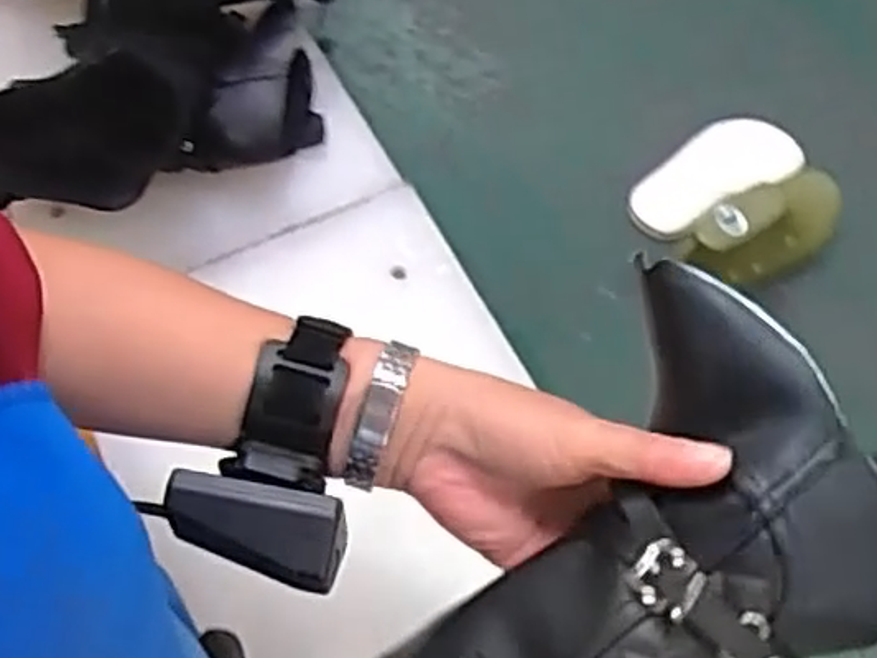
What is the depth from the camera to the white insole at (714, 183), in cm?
69.6
